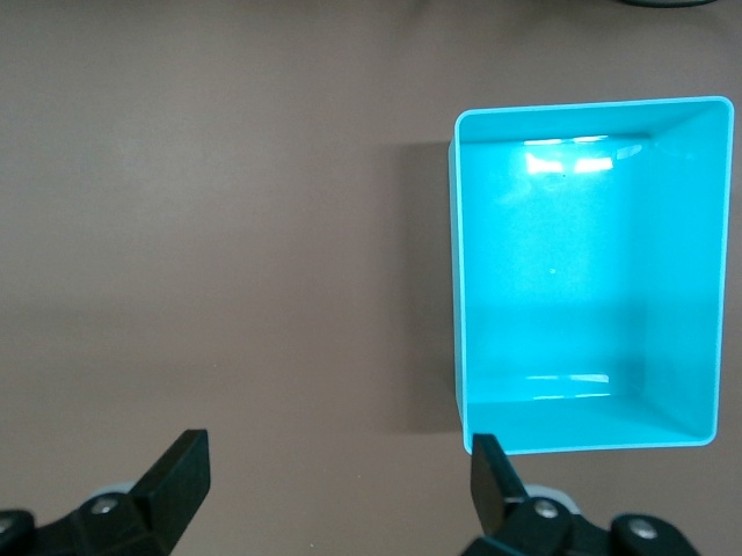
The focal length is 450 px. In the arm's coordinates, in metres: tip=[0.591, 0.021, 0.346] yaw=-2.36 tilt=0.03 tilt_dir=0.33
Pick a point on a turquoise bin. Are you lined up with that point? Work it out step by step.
Turquoise bin: pixel (591, 207)
Spot straight below the gripper: (368, 300)
Offset right in the image ~ 0.247 m
Offset up in the image ~ 0.101 m
Image right, in the arm's axes = (cos(yaw), sin(yaw)) = (cos(-2.36), sin(-2.36)) = (-0.710, -0.704)
Image up, in the arm's axes = (-sin(yaw), cos(yaw)) = (0.704, -0.710)
Move = offset right * image right + offset up * image up = 0.247 * (-0.710, -0.704) + 0.101 * (0.704, -0.710) = (-0.104, -0.246) m
Target = tip + move = (0.591, 0.021) + (-0.104, -0.246) = (0.487, -0.225) m
Distance to move = sqrt((-0.104)**2 + (-0.246)**2) = 0.267 m
Lined up (within 0.02 m)? 0.267 >= 0.02, so no
